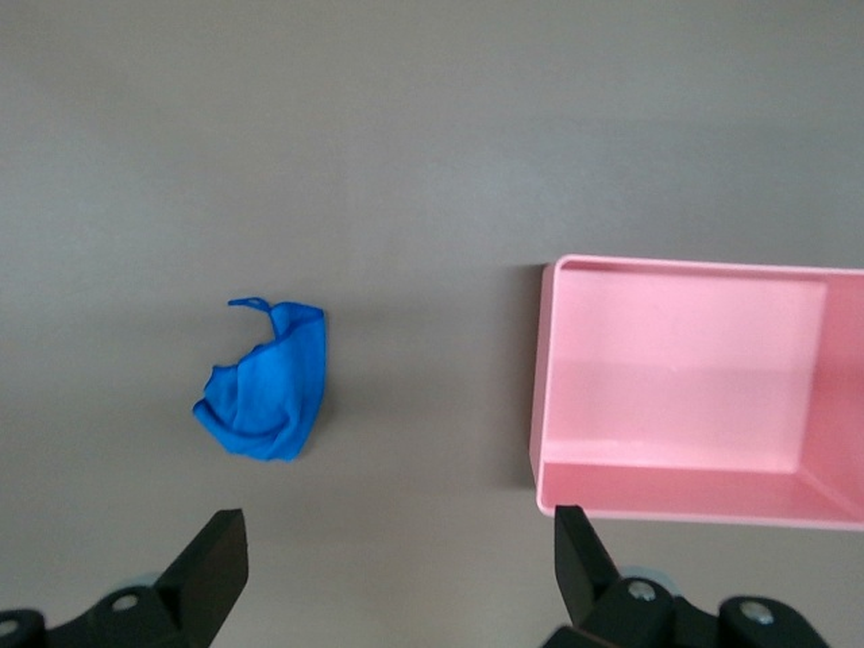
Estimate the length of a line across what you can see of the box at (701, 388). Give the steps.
Physical size ≈ 25.9 cm
Edge pixels: (695, 520), (708, 264)
Apparent size = sqrt((708 - 695)^2 + (520 - 264)^2) = 256 px
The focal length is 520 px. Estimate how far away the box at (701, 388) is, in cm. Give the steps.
Distance from the camera = focal length * physical size / apparent size = 520 * 25.9 / 256 = 52.6 cm
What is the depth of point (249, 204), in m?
0.55
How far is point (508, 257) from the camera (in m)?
0.55
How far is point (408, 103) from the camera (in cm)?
52.9
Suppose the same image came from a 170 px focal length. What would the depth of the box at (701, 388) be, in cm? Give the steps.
Distance from the camera = focal length * physical size / apparent size = 170 * 25.9 / 256 = 17.2 cm
